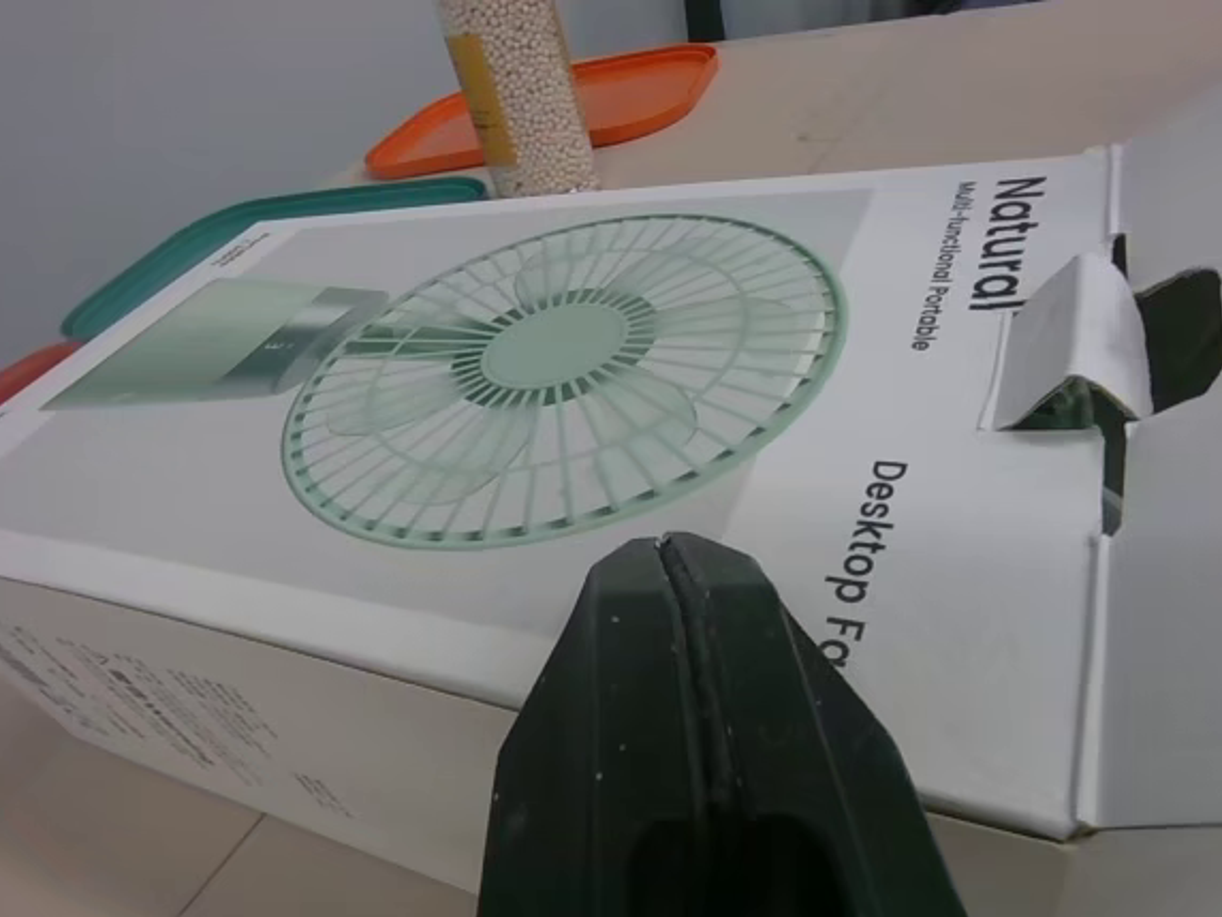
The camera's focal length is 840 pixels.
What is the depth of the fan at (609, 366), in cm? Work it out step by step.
Actual size ≈ 10.9 cm
Endpoints: (286, 474), (837, 290)
Size in the image = √((837 − 286)² + (474 − 290)²) = 581 px
Distance from the camera = focal length × actual size / size in the image = 840 × 10.9 / 581 = 15.8 cm
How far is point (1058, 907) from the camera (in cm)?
8.4
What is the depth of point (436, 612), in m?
0.122
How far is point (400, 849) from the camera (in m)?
0.170
